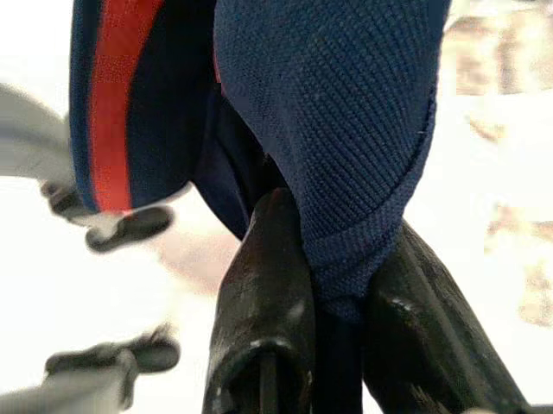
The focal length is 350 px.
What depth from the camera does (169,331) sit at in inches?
26.39

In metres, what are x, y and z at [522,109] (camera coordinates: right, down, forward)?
(0.654, -0.252, 0.923)

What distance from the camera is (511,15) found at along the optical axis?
0.995 m

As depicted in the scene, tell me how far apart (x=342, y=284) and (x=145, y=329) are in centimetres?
69.4

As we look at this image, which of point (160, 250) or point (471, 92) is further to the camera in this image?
point (471, 92)

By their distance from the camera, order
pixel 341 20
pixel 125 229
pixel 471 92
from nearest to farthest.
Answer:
1. pixel 341 20
2. pixel 125 229
3. pixel 471 92

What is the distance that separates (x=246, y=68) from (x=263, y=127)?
1.2 cm

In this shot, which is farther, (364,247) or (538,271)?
(538,271)

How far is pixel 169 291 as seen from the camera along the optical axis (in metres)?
0.691

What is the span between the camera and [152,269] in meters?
0.697

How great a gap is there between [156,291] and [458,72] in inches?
36.20

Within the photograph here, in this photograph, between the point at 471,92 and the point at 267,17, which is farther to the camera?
the point at 471,92

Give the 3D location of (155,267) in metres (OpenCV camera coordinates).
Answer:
(-0.243, 0.127, 0.698)

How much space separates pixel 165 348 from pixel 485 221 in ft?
2.484

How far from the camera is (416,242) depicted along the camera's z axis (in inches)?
2.53

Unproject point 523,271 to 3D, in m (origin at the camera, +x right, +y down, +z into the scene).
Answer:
(0.568, 0.154, 0.800)

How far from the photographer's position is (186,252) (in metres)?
0.711

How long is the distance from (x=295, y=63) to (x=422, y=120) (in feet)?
0.076

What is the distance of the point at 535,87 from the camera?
94.7 cm

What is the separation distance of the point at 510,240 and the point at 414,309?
0.934 metres

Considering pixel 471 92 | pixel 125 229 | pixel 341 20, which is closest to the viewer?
pixel 341 20

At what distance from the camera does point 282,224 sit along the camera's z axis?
0.222 ft

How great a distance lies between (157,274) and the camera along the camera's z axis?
696 mm
